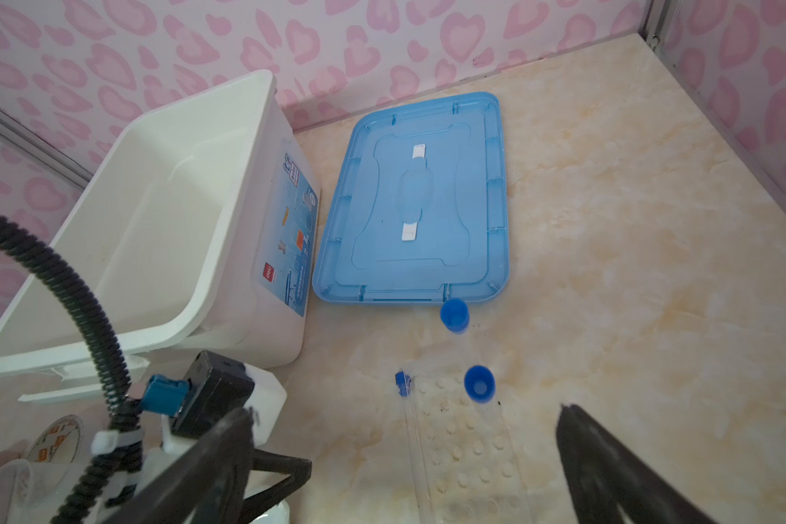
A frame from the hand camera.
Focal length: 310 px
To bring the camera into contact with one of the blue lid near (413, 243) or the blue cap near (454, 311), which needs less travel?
the blue cap
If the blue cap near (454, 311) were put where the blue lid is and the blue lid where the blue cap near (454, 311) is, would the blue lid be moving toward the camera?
yes
